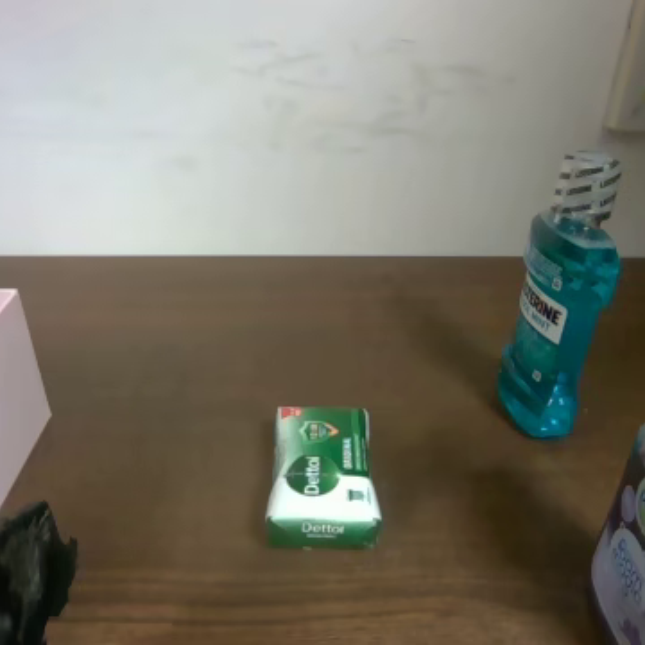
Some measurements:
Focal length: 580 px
(1) If a hook dragged the teal mouthwash bottle near (x=572, y=257) horizontally until it reached the nearer side edge of the picture, would it move right or left? Answer in JSON.
Solution: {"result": "right"}
(2) To nest the green soap packet near (x=321, y=516) onto the teal mouthwash bottle near (x=572, y=257), which horizontal direction must the green soap packet near (x=321, y=516) move as the camera sees it: left or right? Answer in JSON.
Solution: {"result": "right"}
(3) Which has less clearance from the photo's bottom edge, the teal mouthwash bottle near (x=572, y=257) or the green soap packet near (x=321, y=516)? Answer in JSON.
Solution: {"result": "the green soap packet"}
